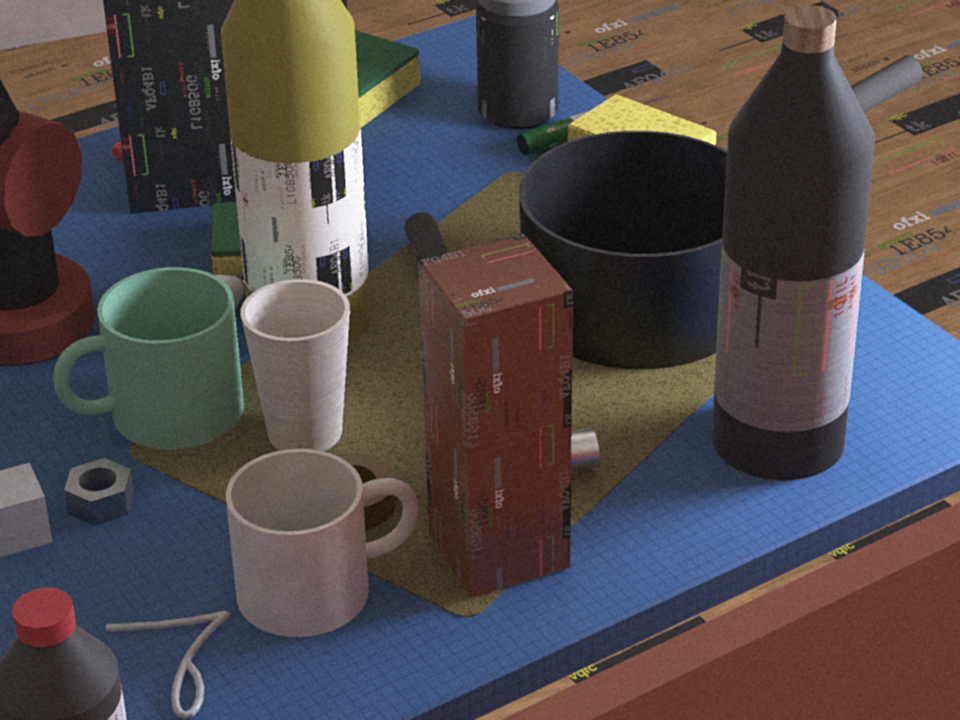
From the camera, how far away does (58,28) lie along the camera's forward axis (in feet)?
12.959

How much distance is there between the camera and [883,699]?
3.308 ft

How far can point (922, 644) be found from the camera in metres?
1.004

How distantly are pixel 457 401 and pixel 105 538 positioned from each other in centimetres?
27.3

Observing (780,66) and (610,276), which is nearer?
(780,66)

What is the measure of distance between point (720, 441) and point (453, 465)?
0.223 meters

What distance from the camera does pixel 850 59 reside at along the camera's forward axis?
385.0cm

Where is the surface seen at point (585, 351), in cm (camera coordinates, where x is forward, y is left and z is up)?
(154.5, -7.3, 0.6)

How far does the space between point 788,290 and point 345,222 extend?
0.328 m

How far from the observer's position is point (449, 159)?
1.782 metres

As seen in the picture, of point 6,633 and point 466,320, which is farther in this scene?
point 6,633

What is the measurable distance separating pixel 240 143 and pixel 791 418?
408 mm

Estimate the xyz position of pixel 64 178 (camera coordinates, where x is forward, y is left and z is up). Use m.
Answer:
(1.521, 0.284, 0.124)

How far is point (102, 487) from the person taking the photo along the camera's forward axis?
1442 millimetres

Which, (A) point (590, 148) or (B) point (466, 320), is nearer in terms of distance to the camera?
(B) point (466, 320)

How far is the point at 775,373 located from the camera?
1393 mm

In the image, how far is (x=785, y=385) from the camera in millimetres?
1397
